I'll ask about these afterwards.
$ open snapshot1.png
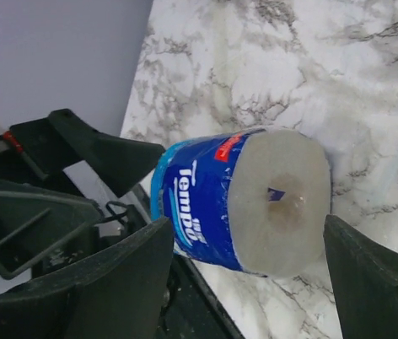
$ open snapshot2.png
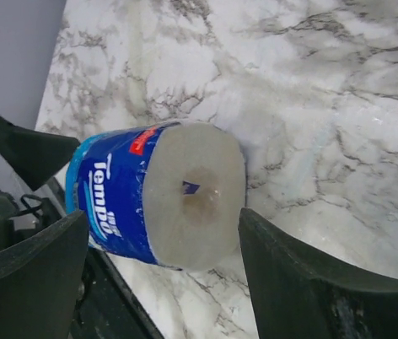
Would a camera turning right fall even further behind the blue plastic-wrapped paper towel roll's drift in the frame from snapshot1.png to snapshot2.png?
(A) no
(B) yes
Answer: B
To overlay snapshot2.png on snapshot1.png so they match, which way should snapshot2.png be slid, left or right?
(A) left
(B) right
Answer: B
